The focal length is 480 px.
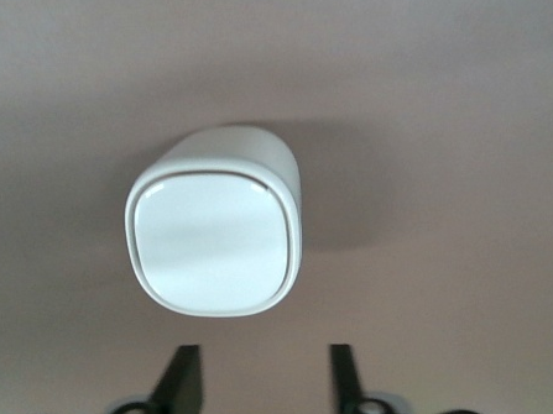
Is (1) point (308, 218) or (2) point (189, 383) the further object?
(1) point (308, 218)

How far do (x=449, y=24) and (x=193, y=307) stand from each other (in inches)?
12.77

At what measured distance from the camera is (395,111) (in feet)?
1.443

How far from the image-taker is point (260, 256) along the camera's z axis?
359mm

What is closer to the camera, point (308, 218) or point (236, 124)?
point (236, 124)

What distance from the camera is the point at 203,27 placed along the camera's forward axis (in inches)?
16.75

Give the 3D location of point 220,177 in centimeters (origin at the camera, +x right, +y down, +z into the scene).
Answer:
(-3.8, -2.1, 33.4)

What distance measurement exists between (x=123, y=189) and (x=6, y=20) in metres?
0.186

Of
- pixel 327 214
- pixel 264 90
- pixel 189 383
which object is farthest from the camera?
pixel 327 214

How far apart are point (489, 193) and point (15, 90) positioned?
1.552ft

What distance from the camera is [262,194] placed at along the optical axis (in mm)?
337

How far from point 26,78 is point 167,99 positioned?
13.6 centimetres

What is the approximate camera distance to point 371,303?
20.72 inches

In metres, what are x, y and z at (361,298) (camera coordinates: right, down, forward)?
(0.095, 0.101, 0.525)

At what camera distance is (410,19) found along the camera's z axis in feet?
1.335

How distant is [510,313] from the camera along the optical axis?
518 mm

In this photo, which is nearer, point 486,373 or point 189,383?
point 189,383

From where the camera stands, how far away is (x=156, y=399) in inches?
4.82

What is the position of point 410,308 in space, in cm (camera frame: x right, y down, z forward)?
(14.8, 11.2, 52.5)

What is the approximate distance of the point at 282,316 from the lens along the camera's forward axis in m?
0.544

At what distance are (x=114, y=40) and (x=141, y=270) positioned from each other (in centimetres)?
21.5

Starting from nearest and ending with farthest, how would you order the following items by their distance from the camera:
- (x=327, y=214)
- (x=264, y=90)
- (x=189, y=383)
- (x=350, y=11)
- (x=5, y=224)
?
(x=189, y=383) → (x=350, y=11) → (x=264, y=90) → (x=327, y=214) → (x=5, y=224)

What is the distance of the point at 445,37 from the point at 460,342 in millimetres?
337
